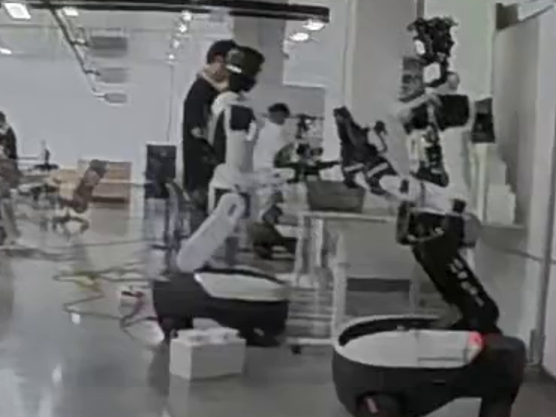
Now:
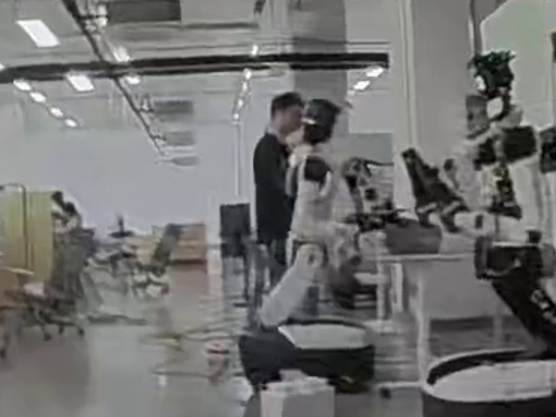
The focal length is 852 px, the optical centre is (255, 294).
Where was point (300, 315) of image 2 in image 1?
[217, 264]
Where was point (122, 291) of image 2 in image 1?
[40, 225]
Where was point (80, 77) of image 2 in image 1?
[16, 5]
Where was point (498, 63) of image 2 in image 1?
[439, 29]
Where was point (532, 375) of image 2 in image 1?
[446, 345]
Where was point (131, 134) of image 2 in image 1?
[63, 66]
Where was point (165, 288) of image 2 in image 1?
[84, 225]
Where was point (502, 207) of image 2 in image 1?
[429, 174]
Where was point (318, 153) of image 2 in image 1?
[244, 102]
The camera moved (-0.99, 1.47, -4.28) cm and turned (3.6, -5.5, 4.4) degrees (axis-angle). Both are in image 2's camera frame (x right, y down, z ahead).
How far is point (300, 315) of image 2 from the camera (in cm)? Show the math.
Same point in image 1: (217, 264)
Lens distortion: small
With the camera's turn undone = (217, 264) rotated by (-3.6, 5.5, -4.4) degrees = (299, 317)
Shift in y = 317 - 315 = 2 px, too small to triangulate
Depth by eye ~ 458.7 cm
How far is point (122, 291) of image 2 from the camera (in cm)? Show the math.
Same point in image 1: (40, 225)
Lens distortion: small
With the camera's turn undone = (40, 225) rotated by (-3.6, 5.5, -4.4) degrees = (123, 293)
Shift in y = 293 - 291 = 2 px, too small to triangulate
Depth by eye ~ 741.0 cm
